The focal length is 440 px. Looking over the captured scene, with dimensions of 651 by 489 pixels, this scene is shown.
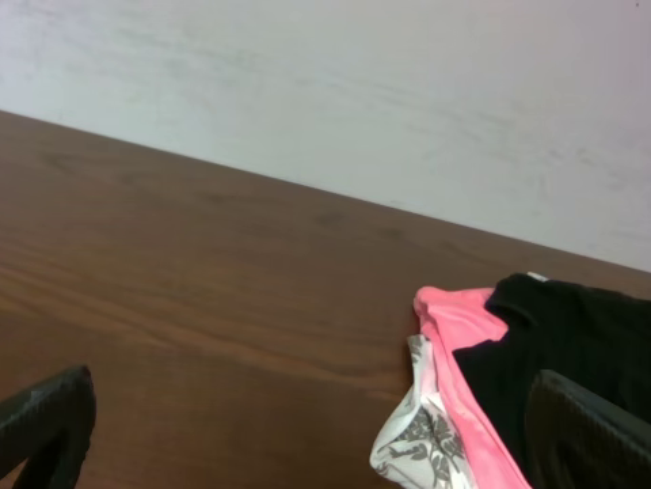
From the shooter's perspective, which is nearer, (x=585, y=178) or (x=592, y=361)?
(x=592, y=361)

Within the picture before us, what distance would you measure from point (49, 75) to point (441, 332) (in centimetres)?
58.2

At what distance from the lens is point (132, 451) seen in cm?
24.4

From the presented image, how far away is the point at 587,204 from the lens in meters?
0.61

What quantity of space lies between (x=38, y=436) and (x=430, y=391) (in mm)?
275

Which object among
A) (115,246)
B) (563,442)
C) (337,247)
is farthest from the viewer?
(337,247)

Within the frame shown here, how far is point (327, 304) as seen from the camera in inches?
15.78

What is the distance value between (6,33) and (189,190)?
0.32 meters

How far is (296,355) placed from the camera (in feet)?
1.11

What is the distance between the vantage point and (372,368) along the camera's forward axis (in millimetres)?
346

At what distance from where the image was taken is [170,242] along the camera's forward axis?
1.389 ft

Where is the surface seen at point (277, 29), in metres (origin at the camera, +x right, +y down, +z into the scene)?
(-0.058, -0.258, 0.524)

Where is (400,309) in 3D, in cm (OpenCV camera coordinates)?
(7.1, 6.1, 42.2)

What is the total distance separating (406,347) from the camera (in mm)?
378

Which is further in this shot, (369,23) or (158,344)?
(369,23)

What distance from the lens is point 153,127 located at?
58.9 cm
